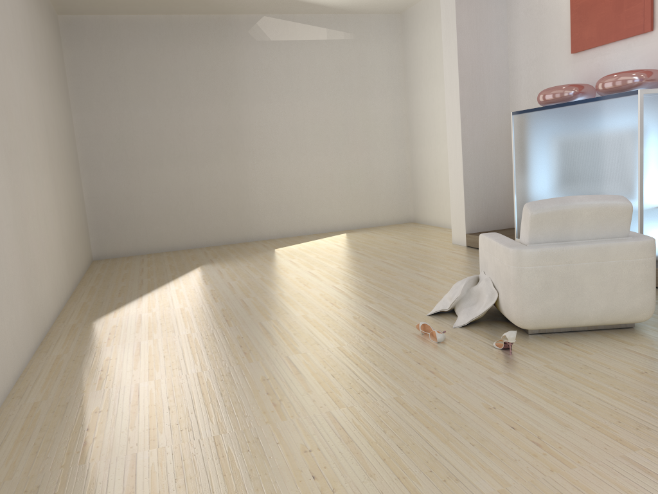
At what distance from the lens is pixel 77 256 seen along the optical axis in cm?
701

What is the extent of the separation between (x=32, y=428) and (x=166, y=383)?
73cm

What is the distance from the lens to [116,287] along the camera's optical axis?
6.37 metres

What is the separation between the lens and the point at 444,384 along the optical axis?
2985 millimetres

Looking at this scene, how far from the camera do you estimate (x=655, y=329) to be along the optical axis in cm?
357

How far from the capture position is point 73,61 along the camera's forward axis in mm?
8297

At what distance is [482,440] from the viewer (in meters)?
2.37

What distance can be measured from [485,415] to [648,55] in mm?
4166

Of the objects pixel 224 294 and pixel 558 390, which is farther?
pixel 224 294

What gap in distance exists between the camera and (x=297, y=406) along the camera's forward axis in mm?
2865

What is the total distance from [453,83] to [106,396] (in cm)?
550

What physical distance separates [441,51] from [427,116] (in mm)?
1073

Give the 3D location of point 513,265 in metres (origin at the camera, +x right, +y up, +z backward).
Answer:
(1.15, -0.12, -3.53)

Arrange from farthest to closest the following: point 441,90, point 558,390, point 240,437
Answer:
point 441,90 → point 558,390 → point 240,437

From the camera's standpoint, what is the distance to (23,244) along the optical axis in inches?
166

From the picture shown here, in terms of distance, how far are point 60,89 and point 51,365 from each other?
4893 millimetres

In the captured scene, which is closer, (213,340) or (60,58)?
(213,340)

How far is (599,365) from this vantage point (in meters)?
3.07

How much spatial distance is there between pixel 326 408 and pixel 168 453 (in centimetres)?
77

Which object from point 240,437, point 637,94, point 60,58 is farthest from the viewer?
point 60,58

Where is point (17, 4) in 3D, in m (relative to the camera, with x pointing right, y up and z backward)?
(-2.83, 2.20, -5.17)

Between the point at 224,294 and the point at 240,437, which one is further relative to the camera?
the point at 224,294

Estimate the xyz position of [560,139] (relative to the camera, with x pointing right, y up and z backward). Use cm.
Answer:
(219, 101, -538)
